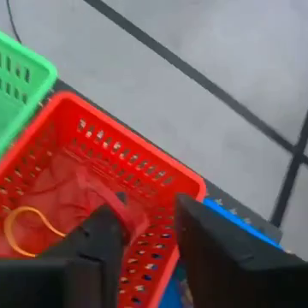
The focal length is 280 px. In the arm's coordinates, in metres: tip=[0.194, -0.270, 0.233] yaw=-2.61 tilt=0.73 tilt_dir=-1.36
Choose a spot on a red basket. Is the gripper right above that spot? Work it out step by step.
Red basket: pixel (113, 171)
Where the gripper would land: (104, 223)
Offset right in the picture ≈ 0.004 m
Offset up in the picture ≈ 0.038 m
Picture right, in the arm's axes = (cos(yaw), sin(yaw)) = (cos(-2.61), sin(-2.61)) = (-0.862, -0.507)
Picture up, in the arm's axes = (-sin(yaw), cos(yaw)) = (0.507, -0.862)
Move = offset right × picture right + offset up × picture up = 0.004 × (-0.862, -0.507) + 0.038 × (0.507, -0.862) = (0.016, -0.035) m
Goal = tip + move = (0.194, -0.270) + (0.016, -0.035) = (0.210, -0.305) m
Length of the move = √(0.016² + (-0.035)²) = 0.038 m
Lined up (within 0.02 m)? 0.038 ≥ 0.02, so no
